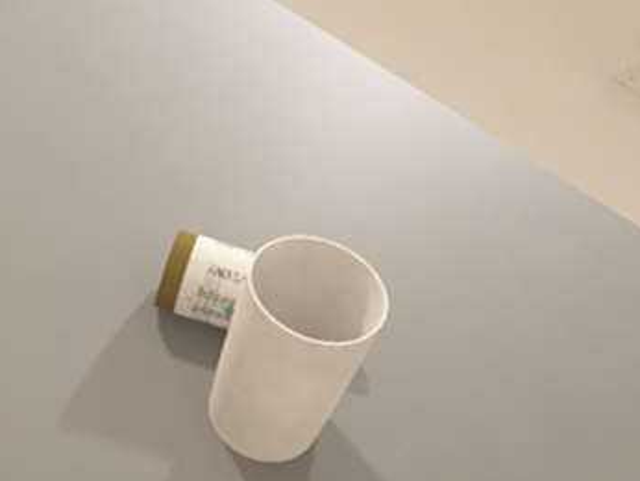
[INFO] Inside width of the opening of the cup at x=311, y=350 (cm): 8.6
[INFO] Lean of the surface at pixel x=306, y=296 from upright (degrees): 1
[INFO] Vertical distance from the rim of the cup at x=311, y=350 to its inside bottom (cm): 12.8
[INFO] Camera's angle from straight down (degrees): 49
